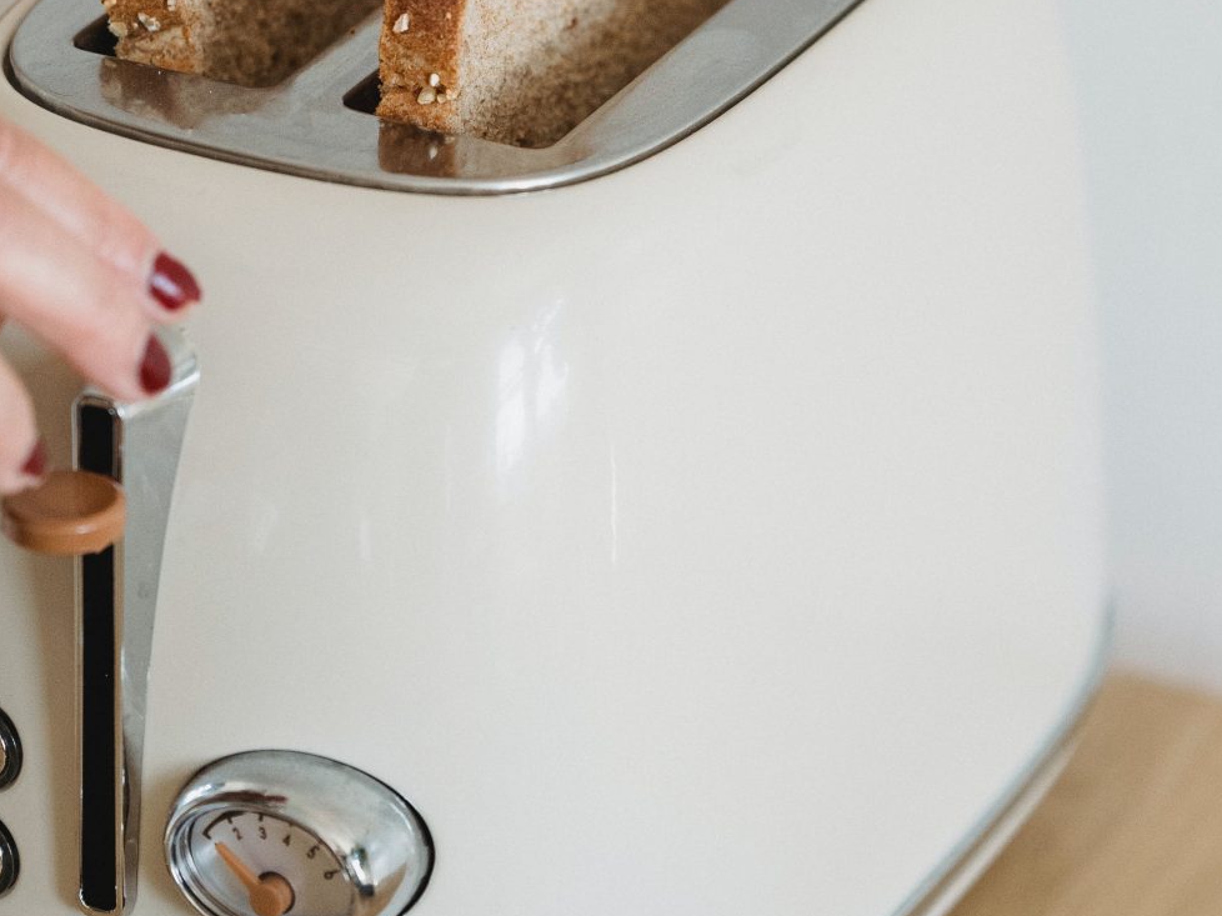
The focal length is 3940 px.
* **depth reading for the spot at (614, 519):** 66 centimetres
* **the browning control dial at (296, 849) → the toaster at (495, 595) length:** 6 centimetres
* **the chrome top plate depth (from camera):** 71 centimetres
* **the browning control dial at (296, 849) range from camera:** 67 centimetres
